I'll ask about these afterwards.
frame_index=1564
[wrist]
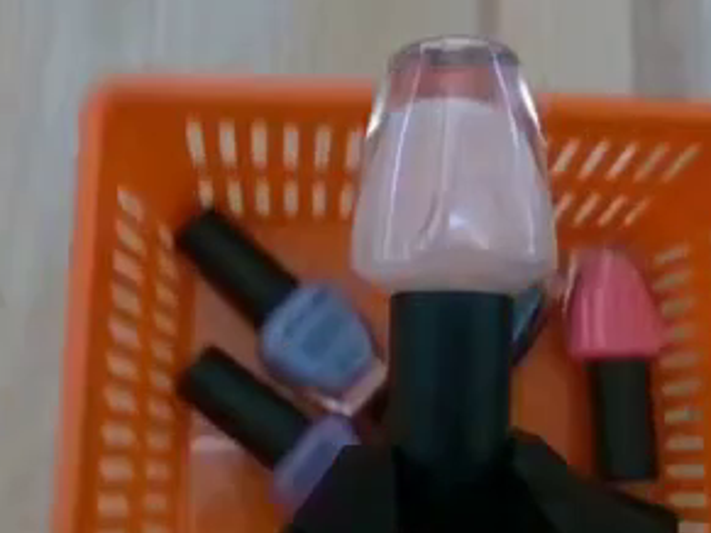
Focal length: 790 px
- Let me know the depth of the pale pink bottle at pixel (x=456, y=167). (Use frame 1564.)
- 104 mm
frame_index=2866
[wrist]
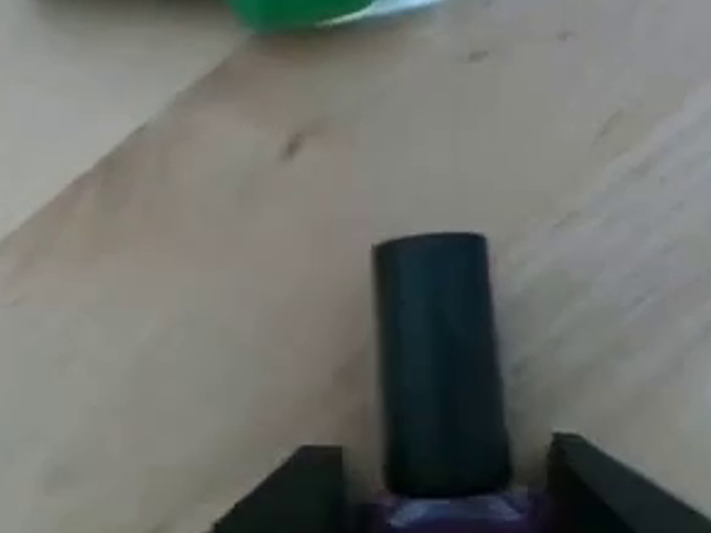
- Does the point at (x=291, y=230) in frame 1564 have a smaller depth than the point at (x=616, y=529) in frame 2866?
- no
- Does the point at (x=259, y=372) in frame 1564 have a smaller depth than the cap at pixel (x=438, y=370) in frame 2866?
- no
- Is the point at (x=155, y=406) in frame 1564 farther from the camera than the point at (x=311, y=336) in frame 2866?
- yes
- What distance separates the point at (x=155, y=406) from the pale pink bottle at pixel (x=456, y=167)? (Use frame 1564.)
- 105 mm
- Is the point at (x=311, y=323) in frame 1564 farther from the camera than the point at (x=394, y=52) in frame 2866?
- yes
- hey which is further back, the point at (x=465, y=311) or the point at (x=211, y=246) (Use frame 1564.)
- the point at (x=211, y=246)
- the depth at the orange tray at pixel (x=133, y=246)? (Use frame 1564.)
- 171 mm
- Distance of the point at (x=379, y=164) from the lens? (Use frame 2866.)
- 91 mm
